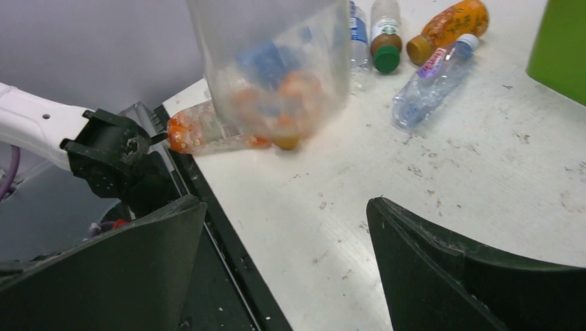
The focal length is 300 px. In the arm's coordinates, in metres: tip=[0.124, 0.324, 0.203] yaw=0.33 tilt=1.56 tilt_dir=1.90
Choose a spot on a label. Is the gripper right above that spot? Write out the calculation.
Label: at (428, 70)
Going straight down, the gripper lands at: (342, 305)
Offset right in the image ≈ 0.165 m
Offset up in the image ≈ 0.303 m
Image right, in the arm's axes = (cos(yaw), sin(yaw)) = (cos(0.33), sin(0.33)) = (0.946, 0.324)
Image up, in the arm's axes = (-sin(yaw), cos(yaw)) = (-0.324, 0.946)
Move = offset right × image right + offset up × image up = 0.165 × (0.946, 0.324) + 0.303 × (-0.324, 0.946) = (0.058, 0.340) m
New position = tip + move = (0.124, 0.324) + (0.058, 0.340) = (0.182, 0.664) m
Length of the move = √(0.058² + 0.340²) = 0.345 m
Lined up (within 0.02 m)? 0.345 ≥ 0.02, so no
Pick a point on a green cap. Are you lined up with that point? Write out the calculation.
Green cap: at (387, 56)
Going straight down, the gripper lands at: (342, 305)
Offset right in the image ≈ 0.115 m
Offset up in the image ≈ 0.346 m
Image right, in the arm's axes = (cos(yaw), sin(yaw)) = (cos(0.33), sin(0.33)) = (0.946, 0.324)
Image up, in the arm's axes = (-sin(yaw), cos(yaw)) = (-0.324, 0.946)
Move = offset right × image right + offset up × image up = 0.115 × (0.946, 0.324) + 0.346 × (-0.324, 0.946) = (-0.003, 0.365) m
New position = tip + move = (0.124, 0.324) + (-0.003, 0.365) = (0.121, 0.689) m
Length of the move = √((-0.003)² + 0.365²) = 0.365 m
Lined up (within 0.02 m)? 0.365 ≥ 0.02, so no
